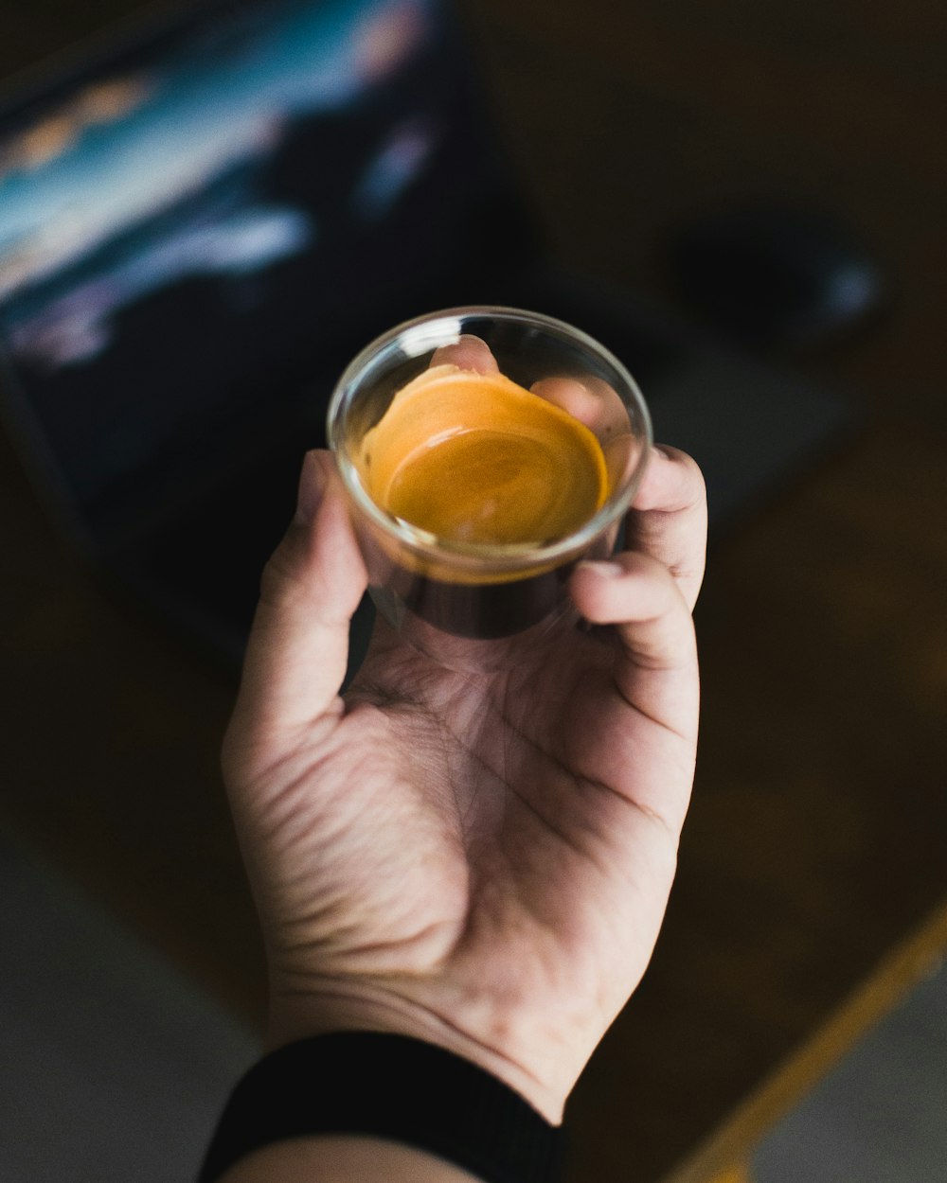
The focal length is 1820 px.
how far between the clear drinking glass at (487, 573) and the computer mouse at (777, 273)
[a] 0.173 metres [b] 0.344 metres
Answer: b
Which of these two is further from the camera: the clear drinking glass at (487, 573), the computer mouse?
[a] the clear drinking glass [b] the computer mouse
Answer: b
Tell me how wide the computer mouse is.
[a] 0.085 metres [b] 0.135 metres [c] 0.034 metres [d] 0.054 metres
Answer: d
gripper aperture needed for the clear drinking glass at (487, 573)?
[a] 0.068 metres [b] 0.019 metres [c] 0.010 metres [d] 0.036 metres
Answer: a
